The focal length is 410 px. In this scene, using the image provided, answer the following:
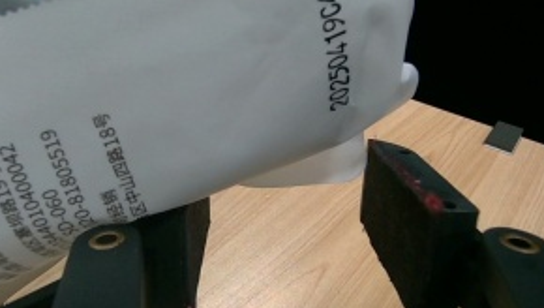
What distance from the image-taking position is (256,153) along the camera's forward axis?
63 mm

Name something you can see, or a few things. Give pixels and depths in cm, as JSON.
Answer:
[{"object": "pouch", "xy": [132, 66], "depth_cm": 5.3}]

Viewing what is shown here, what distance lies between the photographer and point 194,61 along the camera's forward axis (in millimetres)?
54

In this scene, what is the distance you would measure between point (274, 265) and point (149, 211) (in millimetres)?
162

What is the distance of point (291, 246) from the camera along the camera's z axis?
0.228 metres

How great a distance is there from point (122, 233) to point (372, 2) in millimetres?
51

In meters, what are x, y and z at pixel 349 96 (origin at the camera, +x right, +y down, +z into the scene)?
(0.012, -0.009, 0.064)

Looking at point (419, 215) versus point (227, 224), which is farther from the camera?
point (227, 224)

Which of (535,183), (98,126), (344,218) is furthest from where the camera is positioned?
(535,183)

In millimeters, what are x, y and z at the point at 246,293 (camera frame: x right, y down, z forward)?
(-13, 69, 200)

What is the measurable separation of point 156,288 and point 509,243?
2.30 inches

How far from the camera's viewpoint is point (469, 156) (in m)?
0.323

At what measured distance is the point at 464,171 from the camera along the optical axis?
307 mm

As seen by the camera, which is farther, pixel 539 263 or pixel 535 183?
pixel 535 183

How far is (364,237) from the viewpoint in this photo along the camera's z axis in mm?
240

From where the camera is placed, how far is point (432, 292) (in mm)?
74

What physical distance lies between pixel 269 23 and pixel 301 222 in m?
0.199

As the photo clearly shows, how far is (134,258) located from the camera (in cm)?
5.8
